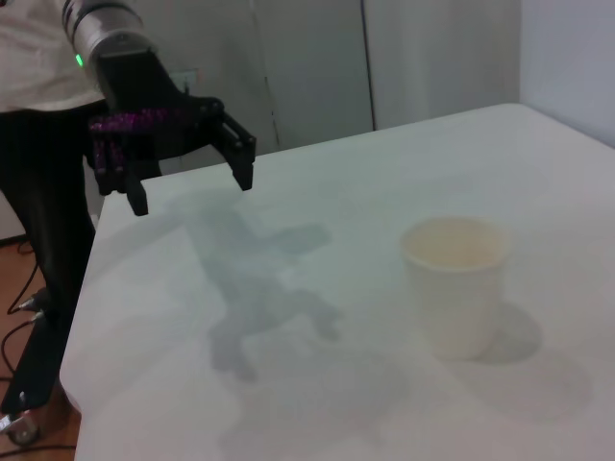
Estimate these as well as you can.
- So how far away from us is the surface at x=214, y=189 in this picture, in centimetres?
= 74.2
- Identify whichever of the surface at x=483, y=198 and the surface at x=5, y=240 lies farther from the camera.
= surface at x=5, y=240
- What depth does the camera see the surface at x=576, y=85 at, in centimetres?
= 75.8
